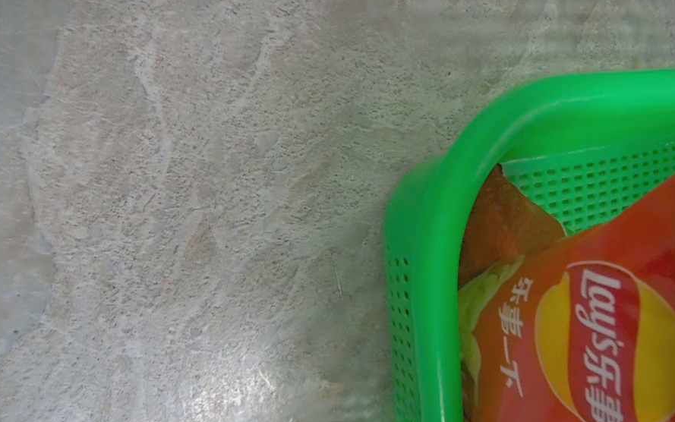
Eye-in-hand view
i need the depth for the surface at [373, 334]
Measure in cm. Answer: 27.1 centimeters
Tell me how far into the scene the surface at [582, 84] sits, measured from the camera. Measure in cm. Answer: 17.7 centimeters
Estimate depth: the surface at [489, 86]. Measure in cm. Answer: 27.8 centimeters
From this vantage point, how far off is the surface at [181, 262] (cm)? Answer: 22.6 centimeters
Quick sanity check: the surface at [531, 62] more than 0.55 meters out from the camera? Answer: No
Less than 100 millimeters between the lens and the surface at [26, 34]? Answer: No
